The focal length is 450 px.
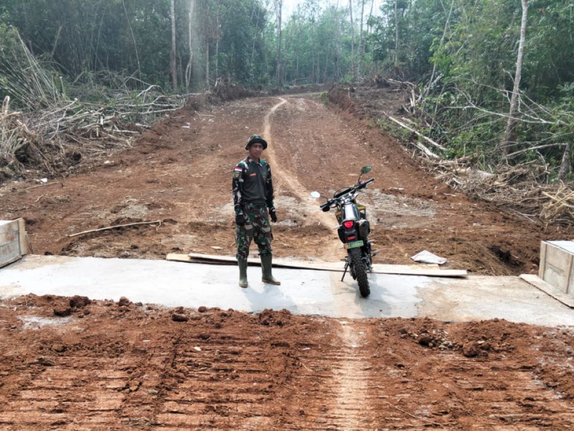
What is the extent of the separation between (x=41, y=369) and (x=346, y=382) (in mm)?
2319

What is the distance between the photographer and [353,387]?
335cm

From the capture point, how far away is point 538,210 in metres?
9.68

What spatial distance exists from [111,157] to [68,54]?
41.6 feet

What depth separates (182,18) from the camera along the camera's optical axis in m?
29.6

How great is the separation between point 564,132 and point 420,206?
4.04 meters

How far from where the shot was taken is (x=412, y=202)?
10.4m

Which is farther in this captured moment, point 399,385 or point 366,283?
point 366,283

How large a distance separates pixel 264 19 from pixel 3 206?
3933 centimetres

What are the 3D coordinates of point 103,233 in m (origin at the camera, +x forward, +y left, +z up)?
(7.65, 3.14, -0.30)

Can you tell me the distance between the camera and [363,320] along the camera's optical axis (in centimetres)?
450

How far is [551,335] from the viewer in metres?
4.22

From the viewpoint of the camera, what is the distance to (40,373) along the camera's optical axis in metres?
3.33

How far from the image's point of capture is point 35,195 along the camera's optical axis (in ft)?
33.1

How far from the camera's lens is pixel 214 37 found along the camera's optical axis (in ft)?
106

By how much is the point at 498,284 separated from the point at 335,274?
2.02 m

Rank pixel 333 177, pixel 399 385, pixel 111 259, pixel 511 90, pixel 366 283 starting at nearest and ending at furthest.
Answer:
pixel 399 385
pixel 366 283
pixel 111 259
pixel 333 177
pixel 511 90

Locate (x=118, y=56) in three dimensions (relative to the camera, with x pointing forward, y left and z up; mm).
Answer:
(25410, 9605, 9038)

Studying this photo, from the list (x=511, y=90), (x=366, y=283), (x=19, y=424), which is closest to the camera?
(x=19, y=424)

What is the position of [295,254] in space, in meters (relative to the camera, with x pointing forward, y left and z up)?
(7.42, -0.13, -0.64)

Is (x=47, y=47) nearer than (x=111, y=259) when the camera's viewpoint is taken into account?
No

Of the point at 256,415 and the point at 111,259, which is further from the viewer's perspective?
the point at 111,259

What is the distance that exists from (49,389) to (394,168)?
11671 millimetres
